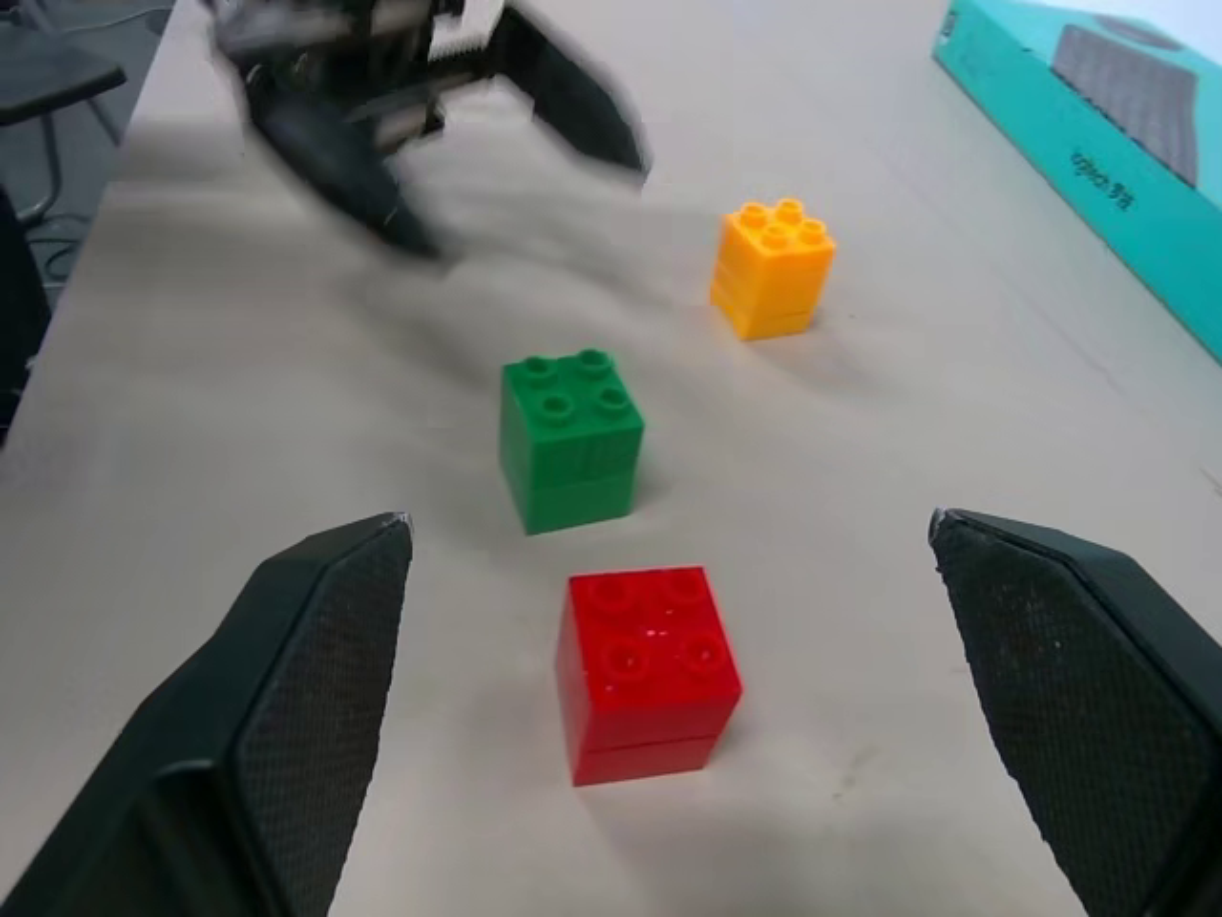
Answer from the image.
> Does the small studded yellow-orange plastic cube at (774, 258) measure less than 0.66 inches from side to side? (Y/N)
N
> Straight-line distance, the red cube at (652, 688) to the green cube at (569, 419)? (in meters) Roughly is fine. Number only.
0.07
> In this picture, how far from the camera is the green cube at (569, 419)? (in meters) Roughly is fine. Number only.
0.19
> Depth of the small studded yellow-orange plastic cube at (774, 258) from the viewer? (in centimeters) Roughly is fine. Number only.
26
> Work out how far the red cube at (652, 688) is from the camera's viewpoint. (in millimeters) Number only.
143
